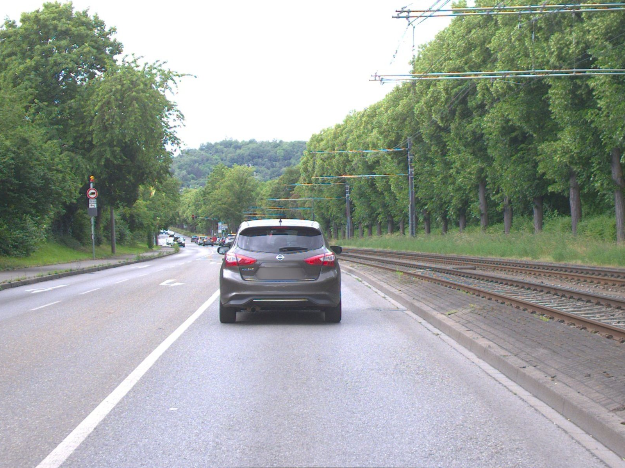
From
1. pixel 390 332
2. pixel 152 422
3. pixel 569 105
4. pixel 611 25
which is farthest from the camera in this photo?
pixel 569 105

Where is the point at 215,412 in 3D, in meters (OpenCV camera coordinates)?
(-0.75, 1.36, 10.28)

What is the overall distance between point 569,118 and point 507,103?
1036cm

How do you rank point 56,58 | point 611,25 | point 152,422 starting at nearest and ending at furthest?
point 152,422, point 611,25, point 56,58

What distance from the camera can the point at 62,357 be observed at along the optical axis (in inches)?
569

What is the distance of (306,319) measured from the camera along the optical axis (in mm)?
19908

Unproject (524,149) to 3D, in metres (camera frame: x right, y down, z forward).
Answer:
(10.82, -4.29, 68.39)

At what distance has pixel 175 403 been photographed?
35.7 feet

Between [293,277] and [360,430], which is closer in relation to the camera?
[360,430]

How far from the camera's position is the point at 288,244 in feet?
61.8

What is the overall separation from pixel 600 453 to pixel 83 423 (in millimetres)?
3627

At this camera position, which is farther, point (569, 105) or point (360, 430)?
point (569, 105)

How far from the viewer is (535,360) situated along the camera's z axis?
1267cm

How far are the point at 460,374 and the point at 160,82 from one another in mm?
66865

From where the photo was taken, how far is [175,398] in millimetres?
11156

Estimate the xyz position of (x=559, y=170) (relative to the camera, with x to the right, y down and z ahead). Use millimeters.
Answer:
(11688, -3001, 63231)

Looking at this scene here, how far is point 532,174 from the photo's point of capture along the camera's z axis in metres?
67.2

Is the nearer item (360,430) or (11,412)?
(360,430)

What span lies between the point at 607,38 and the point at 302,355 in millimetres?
33345

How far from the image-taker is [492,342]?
14732 mm

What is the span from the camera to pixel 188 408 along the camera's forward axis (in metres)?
10.6

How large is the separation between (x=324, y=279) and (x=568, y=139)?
40.9 meters

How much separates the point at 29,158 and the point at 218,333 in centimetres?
3246
